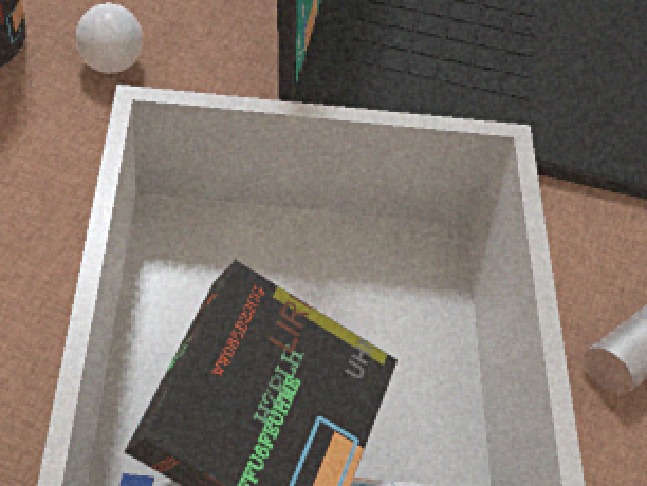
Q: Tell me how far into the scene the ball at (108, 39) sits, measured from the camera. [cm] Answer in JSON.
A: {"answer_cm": 47.5}
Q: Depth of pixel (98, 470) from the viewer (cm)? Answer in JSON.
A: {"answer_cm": 36.4}
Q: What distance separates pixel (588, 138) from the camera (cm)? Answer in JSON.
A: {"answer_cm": 51.7}
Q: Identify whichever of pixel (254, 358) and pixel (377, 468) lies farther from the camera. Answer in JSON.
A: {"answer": "pixel (377, 468)"}
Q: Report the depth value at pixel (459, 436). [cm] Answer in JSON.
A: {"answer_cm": 40.4}
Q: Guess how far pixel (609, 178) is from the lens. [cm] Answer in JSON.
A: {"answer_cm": 50.3}
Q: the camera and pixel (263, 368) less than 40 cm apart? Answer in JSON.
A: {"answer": true}
